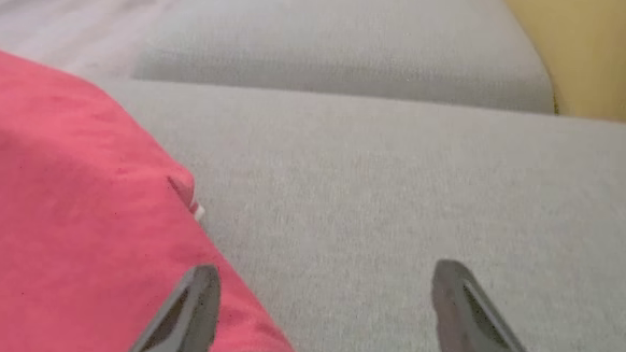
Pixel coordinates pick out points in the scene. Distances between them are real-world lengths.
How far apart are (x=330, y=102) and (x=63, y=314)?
299mm

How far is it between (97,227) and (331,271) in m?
0.12

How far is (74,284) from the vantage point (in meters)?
0.22

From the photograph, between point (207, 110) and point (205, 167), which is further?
point (207, 110)

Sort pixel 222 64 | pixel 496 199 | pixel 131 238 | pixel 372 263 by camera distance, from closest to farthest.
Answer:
pixel 131 238 < pixel 372 263 < pixel 496 199 < pixel 222 64

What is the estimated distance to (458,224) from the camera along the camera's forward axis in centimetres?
31.4

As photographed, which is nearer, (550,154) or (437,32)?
(550,154)

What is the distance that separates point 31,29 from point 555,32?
5.406 feet

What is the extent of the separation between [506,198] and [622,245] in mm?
73

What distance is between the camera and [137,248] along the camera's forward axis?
0.21 metres

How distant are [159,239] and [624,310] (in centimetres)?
23.4

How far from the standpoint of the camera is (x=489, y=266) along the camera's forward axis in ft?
0.93

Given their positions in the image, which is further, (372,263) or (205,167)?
(205,167)

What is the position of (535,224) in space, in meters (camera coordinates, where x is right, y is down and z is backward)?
(0.135, 0.030, -0.320)

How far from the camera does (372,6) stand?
31.21 inches

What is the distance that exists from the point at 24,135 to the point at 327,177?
0.17 m

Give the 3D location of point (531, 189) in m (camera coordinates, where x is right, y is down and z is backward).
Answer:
(0.146, 0.010, -0.353)

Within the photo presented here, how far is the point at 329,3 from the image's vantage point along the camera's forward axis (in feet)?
2.58

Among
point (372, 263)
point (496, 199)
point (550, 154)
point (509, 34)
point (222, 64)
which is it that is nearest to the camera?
point (372, 263)

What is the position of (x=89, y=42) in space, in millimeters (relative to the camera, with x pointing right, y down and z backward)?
(-698, -413, -1714)

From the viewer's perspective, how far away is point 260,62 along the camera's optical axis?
0.69 metres

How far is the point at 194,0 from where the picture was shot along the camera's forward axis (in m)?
0.82

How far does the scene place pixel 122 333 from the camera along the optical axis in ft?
0.68
